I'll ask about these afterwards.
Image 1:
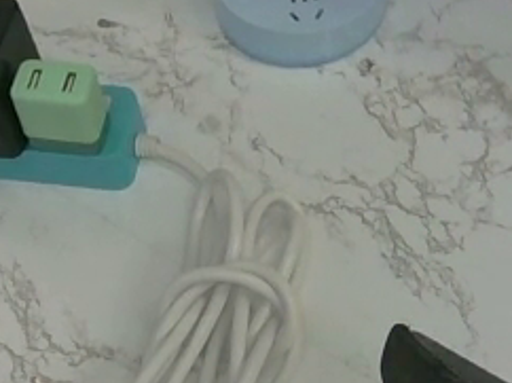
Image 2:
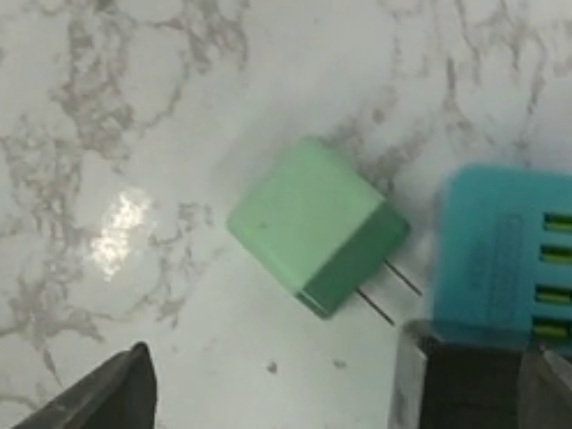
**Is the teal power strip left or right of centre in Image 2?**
Right.

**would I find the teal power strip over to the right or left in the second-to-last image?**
Left.

